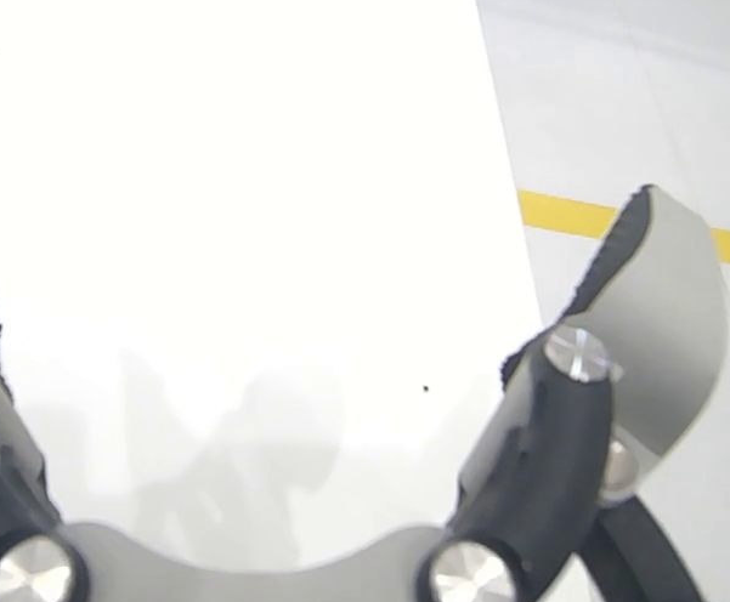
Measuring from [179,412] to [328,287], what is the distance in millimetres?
80

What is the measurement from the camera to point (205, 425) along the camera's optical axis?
0.217m

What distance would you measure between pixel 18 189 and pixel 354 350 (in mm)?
155

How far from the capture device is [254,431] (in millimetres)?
222

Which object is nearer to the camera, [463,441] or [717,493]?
[463,441]

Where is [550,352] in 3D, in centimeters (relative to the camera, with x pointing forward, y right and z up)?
(8.7, 2.5, -0.7)

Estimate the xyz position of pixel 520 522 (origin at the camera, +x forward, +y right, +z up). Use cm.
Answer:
(7.3, 1.7, -2.4)

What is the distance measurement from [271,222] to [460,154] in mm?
110

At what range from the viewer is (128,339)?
8.54 inches

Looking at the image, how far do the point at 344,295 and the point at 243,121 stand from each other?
97 millimetres

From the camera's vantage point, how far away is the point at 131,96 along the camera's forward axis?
0.829 feet

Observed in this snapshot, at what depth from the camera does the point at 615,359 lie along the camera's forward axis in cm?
9.2

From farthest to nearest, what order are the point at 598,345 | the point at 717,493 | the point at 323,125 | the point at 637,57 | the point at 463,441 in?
the point at 637,57 → the point at 717,493 → the point at 323,125 → the point at 463,441 → the point at 598,345

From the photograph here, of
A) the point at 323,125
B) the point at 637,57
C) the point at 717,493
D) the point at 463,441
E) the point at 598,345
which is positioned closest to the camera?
the point at 598,345

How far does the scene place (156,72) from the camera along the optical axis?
0.860 ft

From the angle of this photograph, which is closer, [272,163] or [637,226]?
[637,226]

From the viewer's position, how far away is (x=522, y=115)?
1.521 m

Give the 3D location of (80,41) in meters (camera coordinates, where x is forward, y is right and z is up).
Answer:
(0.255, -0.139, 0.127)

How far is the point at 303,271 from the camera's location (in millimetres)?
251

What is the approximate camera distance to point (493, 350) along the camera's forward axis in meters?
0.266

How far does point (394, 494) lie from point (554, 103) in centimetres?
154.7

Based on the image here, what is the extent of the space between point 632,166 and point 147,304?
1565 mm
